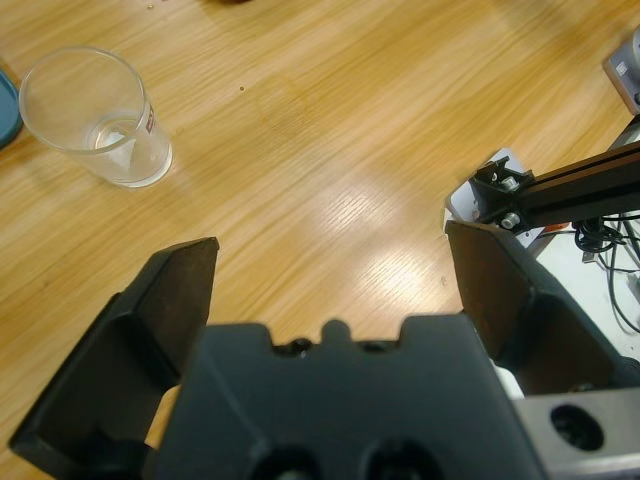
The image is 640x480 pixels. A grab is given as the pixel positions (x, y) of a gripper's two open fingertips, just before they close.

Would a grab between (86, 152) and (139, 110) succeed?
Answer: No

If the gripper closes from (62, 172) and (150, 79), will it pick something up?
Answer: Yes

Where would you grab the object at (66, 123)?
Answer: [[44, 158], [154, 83]]

